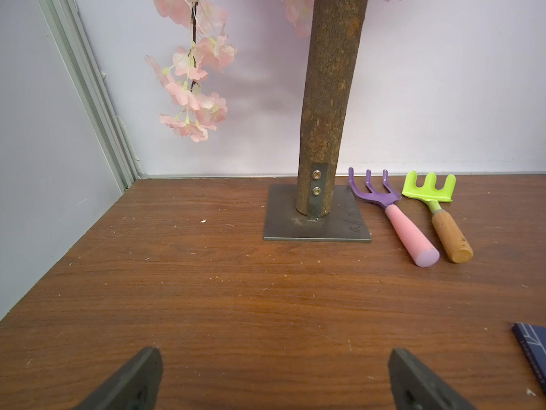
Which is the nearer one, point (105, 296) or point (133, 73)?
point (105, 296)

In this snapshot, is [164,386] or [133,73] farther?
[133,73]

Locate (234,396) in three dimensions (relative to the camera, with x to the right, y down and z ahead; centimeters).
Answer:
(-2.9, 13.6, 16.7)

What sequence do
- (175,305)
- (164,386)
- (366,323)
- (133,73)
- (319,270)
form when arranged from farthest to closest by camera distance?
1. (133,73)
2. (319,270)
3. (175,305)
4. (366,323)
5. (164,386)

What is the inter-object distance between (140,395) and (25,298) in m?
0.29

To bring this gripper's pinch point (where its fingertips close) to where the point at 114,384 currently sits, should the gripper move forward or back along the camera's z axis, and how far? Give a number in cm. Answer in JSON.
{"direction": "back", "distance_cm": 2.3}

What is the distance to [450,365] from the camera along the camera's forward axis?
0.583 ft

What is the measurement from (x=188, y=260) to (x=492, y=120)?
23.60 inches

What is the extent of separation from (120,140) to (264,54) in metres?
0.30

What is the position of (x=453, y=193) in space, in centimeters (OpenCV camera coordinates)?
(30.1, -1.7, 38.1)

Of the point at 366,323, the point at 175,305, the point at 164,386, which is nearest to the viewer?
the point at 164,386

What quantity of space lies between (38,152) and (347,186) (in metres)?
0.46

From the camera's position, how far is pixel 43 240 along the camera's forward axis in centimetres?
30.6

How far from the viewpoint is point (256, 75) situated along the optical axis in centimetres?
40.3

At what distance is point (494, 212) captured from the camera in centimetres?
34.3

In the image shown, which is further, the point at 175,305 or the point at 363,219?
the point at 363,219

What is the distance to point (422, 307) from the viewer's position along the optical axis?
0.22 metres

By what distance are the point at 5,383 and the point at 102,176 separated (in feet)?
1.03

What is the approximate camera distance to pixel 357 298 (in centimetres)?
23.0

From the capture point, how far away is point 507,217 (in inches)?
13.08

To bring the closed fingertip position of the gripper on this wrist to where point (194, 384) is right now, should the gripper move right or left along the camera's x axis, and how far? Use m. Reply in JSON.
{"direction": "left", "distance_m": 0.063}

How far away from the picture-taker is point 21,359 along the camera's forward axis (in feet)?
0.65

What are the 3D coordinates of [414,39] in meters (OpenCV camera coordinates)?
(0.234, -0.255, 0.393)

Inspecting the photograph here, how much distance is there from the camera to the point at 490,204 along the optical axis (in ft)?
1.18

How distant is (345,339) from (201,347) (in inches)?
5.02

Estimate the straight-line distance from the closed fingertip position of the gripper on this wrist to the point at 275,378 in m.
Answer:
0.11

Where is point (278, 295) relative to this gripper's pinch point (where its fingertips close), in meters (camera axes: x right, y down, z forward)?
(0.005, 0.033, 0.145)
